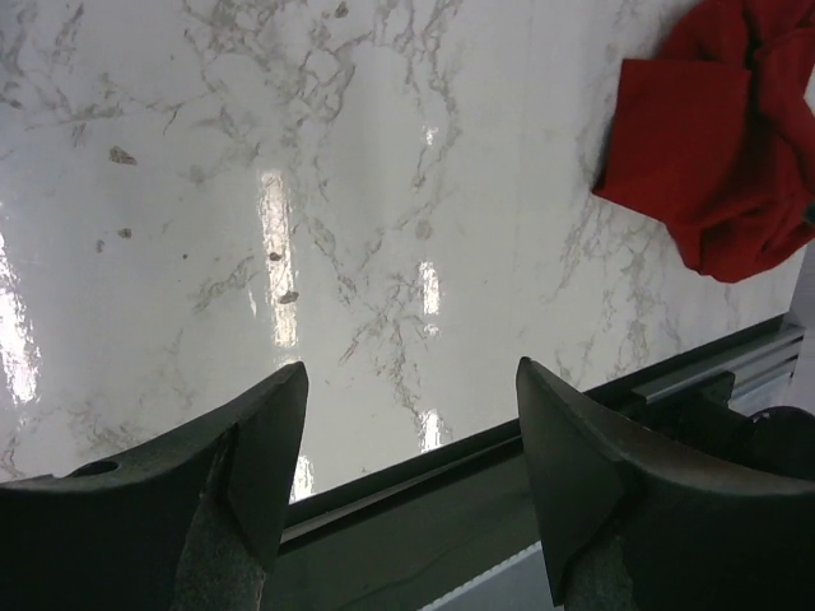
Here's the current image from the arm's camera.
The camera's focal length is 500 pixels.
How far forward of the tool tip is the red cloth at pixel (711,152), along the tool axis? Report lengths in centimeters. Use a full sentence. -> The forward distance from the fingertips along the gripper's pointing direction to the red cloth at pixel (711,152) is 25.5 centimetres.
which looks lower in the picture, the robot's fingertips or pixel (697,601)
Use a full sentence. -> Pixel (697,601) is lower in the picture.
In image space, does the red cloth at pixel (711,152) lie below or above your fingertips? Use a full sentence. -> In the 2D image, the red cloth at pixel (711,152) is above the fingertips.
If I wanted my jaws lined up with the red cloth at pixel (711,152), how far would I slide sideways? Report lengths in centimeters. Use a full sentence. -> Laterally, the red cloth at pixel (711,152) lies away from the gripper tips by 23.1 centimetres right.
